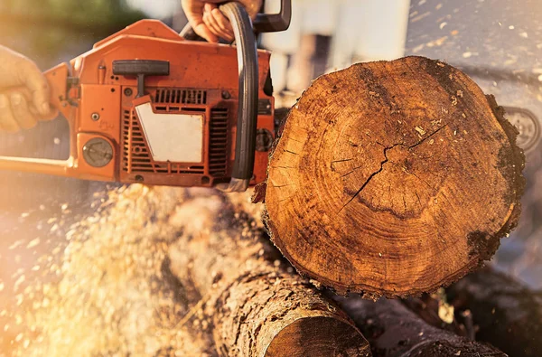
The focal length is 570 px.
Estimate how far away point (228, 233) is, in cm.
86.3
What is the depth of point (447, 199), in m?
0.511
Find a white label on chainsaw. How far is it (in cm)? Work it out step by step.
Pixel: (172, 135)
Edge pixels: (135, 109), (202, 153)
Size in pixels = √((202 - 135)² + (153 - 109)²) = 80 px
Actual size ≈ 9.5 cm
Distance from the camera = focal length × actual size / size in pixels = 570 × 9.5 / 80 = 67.7 cm
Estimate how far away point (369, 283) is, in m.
0.520
